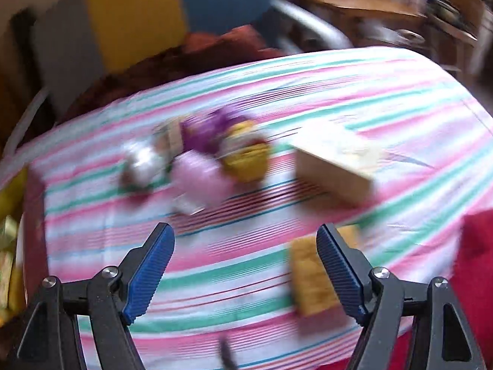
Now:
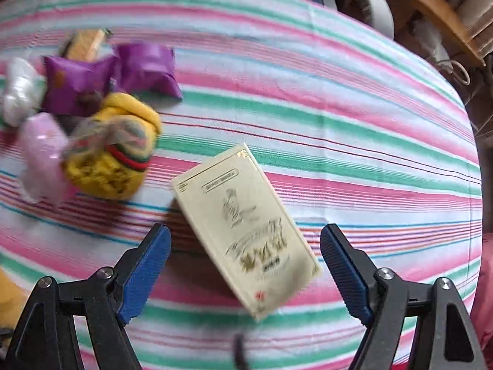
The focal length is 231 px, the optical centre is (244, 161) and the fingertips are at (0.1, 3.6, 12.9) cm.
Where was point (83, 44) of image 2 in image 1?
[177, 125]
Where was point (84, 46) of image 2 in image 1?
[179, 125]
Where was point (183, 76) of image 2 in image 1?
[255, 120]
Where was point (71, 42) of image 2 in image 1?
[166, 126]
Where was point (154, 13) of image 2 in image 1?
[209, 98]
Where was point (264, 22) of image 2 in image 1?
[276, 78]
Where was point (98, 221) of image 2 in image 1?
[246, 208]
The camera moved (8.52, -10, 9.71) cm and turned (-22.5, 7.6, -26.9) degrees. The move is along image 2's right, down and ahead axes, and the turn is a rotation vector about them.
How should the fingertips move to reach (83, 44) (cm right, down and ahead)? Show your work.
Same point in image 1: (177, 125)
Lens distortion: too large to triangulate
Depth by eye ≈ 16.4 cm
Right of the camera ≈ -16.0 cm
Down from the camera ≈ -11.5 cm
From the fingertips = (right, down, depth) − fingertips = (-16.0, -11.5, 16.4) − (0.1, 3.6, 12.9) = (-16.1, -15.1, 3.5) cm
If I closed now, would that point be between the fingertips? no
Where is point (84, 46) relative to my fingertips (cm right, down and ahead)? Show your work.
Same point in image 1: (179, 125)
Lens distortion: too large to triangulate
Depth by eye ≈ 16.4 cm
Right of the camera ≈ -15.7 cm
Down from the camera ≈ -11.2 cm
From the fingertips = (right, down, depth) − fingertips = (-15.7, -11.2, 16.4) − (0.1, 3.6, 12.9) = (-15.8, -14.8, 3.5) cm
If I closed now, would that point be between the fingertips? no
